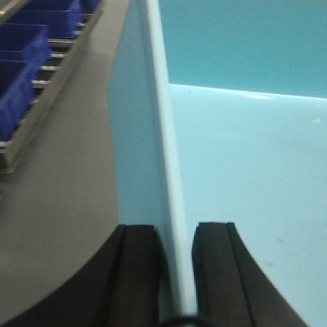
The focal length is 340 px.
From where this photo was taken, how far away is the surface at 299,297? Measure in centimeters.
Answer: Looks like 21.0 cm.
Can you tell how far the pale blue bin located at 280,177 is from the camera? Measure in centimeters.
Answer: It's about 24.2 cm away.
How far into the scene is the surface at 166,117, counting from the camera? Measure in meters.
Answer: About 0.114 m.
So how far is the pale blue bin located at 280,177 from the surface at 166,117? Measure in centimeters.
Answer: Looks like 15.4 cm.
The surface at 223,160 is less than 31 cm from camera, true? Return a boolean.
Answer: True
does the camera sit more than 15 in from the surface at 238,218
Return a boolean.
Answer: False
